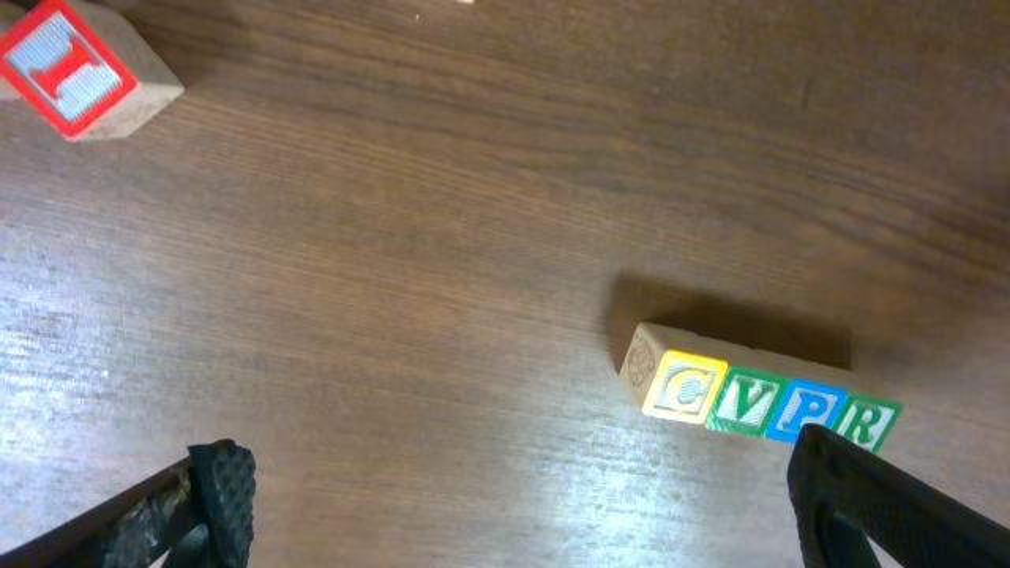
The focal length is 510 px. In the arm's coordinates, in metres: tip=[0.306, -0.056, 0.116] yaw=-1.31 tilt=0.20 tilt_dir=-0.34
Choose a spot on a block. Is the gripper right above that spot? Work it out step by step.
Block: pixel (82, 68)
Where the gripper would land: (469, 278)
Error right in the picture: about -0.116 m
Error up in the picture: about 0.077 m
Picture right, in the arm's axes = (cos(yaw), sin(yaw)) = (cos(-1.31), sin(-1.31)) = (0.258, -0.966)
Picture up, in the arm's axes = (-sin(yaw), cos(yaw)) = (0.966, 0.258)
Move = error right * picture right + error up * picture up = -0.116 * (0.258, -0.966) + 0.077 * (0.966, 0.258) = (0.044, 0.132) m
Goal = tip + move = (0.306, -0.056) + (0.044, 0.132) = (0.350, 0.076) m
Length of the move = sqrt(0.044^2 + 0.132^2) = 0.139 m
Lined up (within 0.02 m)? 0.139 >= 0.02, so no
